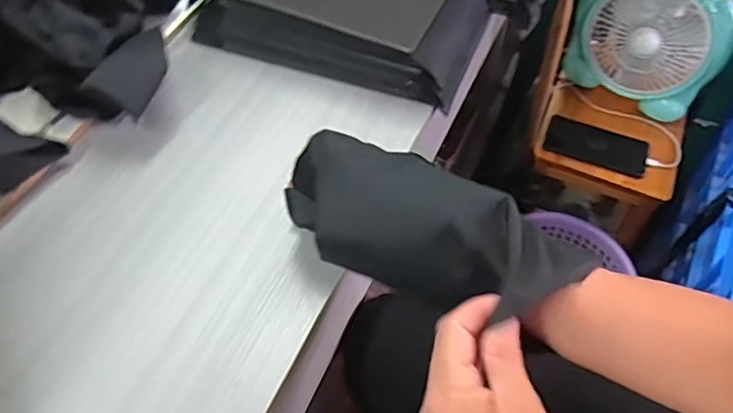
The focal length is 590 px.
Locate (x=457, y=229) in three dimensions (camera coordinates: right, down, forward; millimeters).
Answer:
(57, 14, 368)

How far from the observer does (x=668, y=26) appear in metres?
0.905

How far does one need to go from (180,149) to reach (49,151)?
10.8cm

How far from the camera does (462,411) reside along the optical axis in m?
0.300

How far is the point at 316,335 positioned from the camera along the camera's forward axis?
19.42 inches

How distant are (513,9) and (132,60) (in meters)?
0.405

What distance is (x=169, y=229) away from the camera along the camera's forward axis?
54.9cm

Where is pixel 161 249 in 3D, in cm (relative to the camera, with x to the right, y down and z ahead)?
(-18.2, 3.8, 53.9)

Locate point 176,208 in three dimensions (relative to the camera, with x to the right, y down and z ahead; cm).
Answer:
(-17.5, 0.2, 55.8)

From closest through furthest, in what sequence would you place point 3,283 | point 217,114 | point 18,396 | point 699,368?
point 699,368 → point 18,396 → point 3,283 → point 217,114

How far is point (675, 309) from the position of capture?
0.366m

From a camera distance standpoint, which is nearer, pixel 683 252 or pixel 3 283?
pixel 3 283

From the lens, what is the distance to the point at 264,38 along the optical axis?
0.620 meters

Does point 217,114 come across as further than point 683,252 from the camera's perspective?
No

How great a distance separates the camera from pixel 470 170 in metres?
1.097

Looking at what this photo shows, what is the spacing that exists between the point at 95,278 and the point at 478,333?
0.342m

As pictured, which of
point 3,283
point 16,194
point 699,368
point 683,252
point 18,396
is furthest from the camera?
point 683,252

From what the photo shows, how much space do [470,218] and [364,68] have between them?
0.911 ft

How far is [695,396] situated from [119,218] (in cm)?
47.6

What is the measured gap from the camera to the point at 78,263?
20.15 inches

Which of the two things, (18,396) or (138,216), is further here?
(138,216)

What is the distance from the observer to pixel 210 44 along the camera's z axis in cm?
64.4

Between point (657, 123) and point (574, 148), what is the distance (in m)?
0.140
